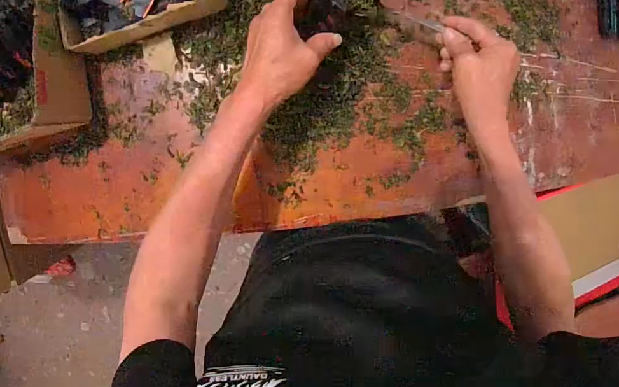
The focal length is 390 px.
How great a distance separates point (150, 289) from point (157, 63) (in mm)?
304

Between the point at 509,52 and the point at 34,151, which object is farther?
the point at 34,151

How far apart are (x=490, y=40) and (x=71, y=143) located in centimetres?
56.1

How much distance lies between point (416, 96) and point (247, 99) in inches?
9.58

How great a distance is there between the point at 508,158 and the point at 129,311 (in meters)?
0.38

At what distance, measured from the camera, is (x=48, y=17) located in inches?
14.46

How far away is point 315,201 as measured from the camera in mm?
519

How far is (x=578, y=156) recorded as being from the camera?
0.51 meters

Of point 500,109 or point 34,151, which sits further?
point 34,151

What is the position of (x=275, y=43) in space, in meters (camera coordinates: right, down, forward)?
(-0.032, -0.143, 0.355)

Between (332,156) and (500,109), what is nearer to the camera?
(500,109)

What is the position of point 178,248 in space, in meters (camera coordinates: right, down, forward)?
(-0.116, 0.051, 0.330)

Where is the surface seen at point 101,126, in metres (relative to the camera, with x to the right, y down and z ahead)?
(-0.295, -0.089, 0.489)

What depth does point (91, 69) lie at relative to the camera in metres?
0.47

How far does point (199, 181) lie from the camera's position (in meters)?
0.34

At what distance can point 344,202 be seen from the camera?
1.705ft

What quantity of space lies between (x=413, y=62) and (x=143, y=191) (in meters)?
0.41

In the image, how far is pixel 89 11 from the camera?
0.42 m

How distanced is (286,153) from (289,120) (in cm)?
4.3

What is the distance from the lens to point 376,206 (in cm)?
51.9

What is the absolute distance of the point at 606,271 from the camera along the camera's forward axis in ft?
2.60
